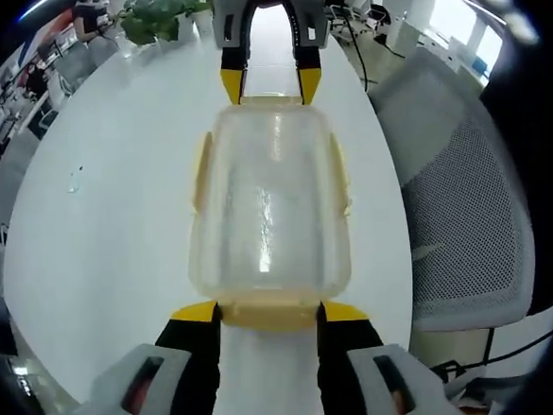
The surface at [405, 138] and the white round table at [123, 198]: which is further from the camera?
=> That's the surface at [405, 138].
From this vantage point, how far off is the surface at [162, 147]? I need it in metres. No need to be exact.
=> Looks like 0.28m.
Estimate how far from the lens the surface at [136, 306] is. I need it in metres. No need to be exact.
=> Looks like 0.18m.
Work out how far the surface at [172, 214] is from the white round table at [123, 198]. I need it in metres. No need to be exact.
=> About 0.11m apart.
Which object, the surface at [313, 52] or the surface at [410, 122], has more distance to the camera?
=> The surface at [410, 122] is deeper.
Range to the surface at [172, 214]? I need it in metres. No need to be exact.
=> Looks like 0.23m.
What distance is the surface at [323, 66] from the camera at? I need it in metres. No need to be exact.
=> Roughly 0.38m from the viewpoint.
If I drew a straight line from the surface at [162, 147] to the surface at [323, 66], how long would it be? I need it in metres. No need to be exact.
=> Somewhere around 0.39m.
